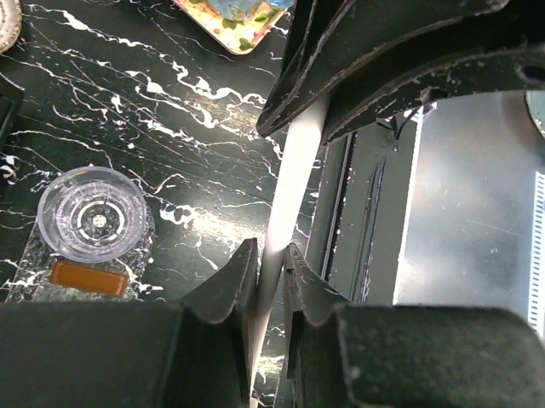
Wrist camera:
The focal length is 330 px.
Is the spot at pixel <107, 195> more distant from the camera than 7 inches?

Yes

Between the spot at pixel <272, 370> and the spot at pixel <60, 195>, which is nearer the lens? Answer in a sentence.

Pretty sure it's the spot at pixel <60, 195>.

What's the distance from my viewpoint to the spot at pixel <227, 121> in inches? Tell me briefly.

Close to 17 inches.

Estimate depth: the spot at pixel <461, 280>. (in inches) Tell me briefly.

Approximately 23 inches.

